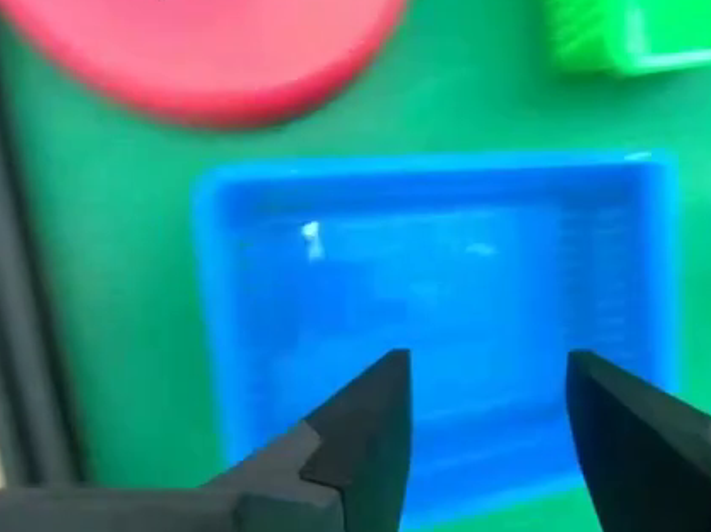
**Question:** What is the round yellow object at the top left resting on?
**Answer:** The round object at the top left is pinkish-red, not yellow, and it is on a green surface.

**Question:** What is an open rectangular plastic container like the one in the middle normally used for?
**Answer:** Holding or storing small items

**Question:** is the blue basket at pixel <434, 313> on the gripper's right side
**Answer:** Nope

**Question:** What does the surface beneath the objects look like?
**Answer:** It is a plain green surface.

